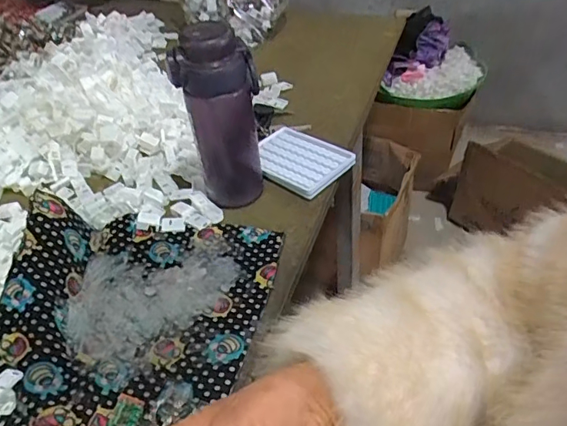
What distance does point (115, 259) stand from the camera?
54.6 centimetres

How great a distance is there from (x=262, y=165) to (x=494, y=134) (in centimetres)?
127.8

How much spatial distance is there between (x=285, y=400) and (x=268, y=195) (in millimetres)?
391

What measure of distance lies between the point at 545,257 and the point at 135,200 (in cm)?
45.7

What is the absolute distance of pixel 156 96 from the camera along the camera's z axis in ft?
2.350

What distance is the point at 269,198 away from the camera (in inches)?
24.62

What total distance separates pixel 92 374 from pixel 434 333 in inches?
12.35

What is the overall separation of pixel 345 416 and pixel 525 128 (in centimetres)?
158.4

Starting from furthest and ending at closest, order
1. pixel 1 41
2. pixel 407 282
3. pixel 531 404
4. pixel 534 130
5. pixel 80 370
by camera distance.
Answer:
pixel 534 130
pixel 1 41
pixel 80 370
pixel 407 282
pixel 531 404

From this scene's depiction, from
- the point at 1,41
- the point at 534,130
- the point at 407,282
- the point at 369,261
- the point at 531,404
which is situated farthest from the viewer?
the point at 534,130

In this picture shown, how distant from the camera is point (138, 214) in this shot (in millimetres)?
572

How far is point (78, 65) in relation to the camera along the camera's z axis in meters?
0.753

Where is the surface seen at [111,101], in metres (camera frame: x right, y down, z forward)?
(-0.247, -0.160, 0.710)

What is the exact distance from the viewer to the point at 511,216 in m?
1.155

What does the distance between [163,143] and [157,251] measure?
0.195 m

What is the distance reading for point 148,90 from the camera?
2.400ft

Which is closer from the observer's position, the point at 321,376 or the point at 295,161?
the point at 321,376

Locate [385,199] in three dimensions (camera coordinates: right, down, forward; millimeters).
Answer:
(289, -37, 1370)

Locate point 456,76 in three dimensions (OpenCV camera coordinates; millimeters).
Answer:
(509, -400, 1433)

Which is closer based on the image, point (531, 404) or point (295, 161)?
point (531, 404)

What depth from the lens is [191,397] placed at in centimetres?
41.5

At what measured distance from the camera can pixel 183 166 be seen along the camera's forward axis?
666mm
